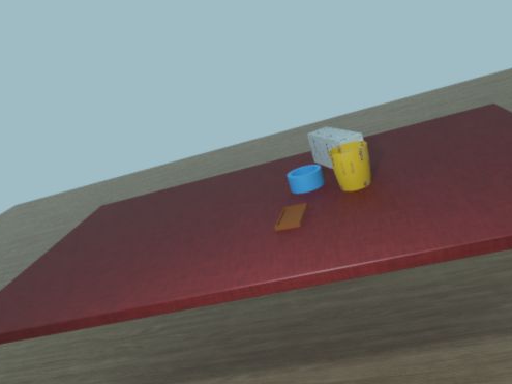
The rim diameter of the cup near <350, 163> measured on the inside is 3.8 in.
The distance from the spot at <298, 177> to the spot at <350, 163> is 6.9 in.
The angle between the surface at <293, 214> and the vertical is 90°.
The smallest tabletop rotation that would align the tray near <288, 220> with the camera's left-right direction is 75°.
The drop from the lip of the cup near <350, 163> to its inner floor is 4.0 in.
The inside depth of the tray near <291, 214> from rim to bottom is 0.3 in.
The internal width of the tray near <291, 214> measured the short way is 2.2 in.
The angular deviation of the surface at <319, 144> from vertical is 0°.
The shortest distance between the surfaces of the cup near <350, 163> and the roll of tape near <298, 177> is 2.6 in.
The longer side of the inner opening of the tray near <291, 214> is 4.5 in.
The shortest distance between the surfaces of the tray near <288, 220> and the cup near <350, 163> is 4.3 in.
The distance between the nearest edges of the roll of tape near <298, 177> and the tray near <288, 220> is 4.6 in.
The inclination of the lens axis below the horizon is 17°.
